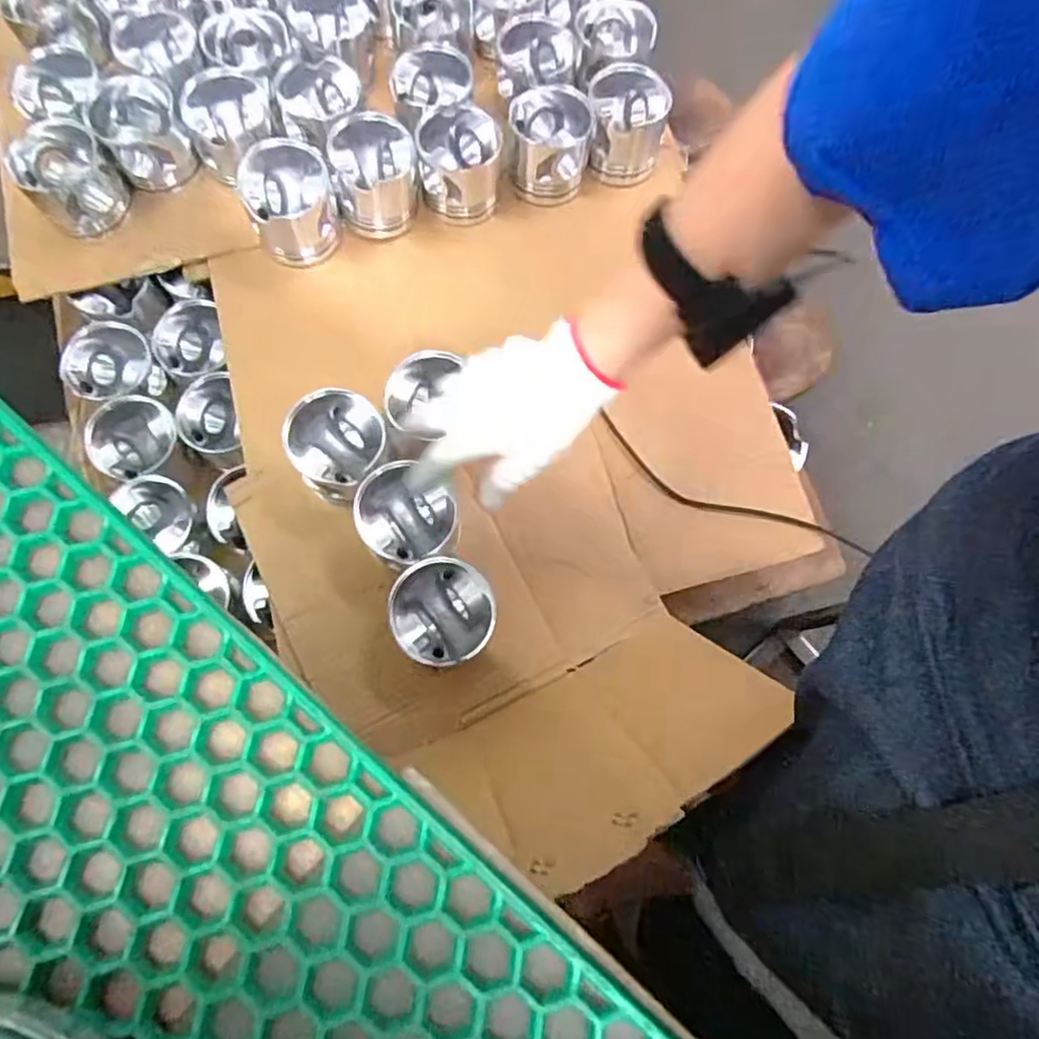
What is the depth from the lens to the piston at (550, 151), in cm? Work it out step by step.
Edge pixels: (550, 85), (550, 204)
Actual size parallel to the image plane: about 13.0 cm
Size in pixels = 204 - 85 = 119 px
Focal length: about 640 px
Distance from the camera = focal length * actual size / size in pixels = 640 * 13.0 / 119 = 69.9 cm
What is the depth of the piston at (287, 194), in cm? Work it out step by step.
Edge pixels: (289, 139), (289, 266)
Actual size parallel to the image plane: about 13.1 cm
Size in pixels = 266 - 139 = 127 px
Distance from the camera = focal length * actual size / size in pixels = 640 * 13.1 / 127 = 66.0 cm
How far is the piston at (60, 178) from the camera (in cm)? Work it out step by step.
Edge pixels: (25, 130), (119, 224)
Actual size parallel to the image plane: about 13.6 cm
Size in pixels = sqrt((119 - 25)^2 + (224 - 130)^2) = 133 px
Distance from the camera = focal length * actual size / size in pixels = 640 * 13.6 / 133 = 65.4 cm
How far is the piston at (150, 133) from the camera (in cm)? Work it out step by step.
Edge pixels: (118, 74), (164, 192)
Actual size parallel to the image plane: about 13.2 cm
Size in pixels = sqrt((164 - 118)^2 + (192 - 74)^2) = 127 px
Distance from the camera = focal length * actual size / size in pixels = 640 * 13.2 / 127 = 66.5 cm
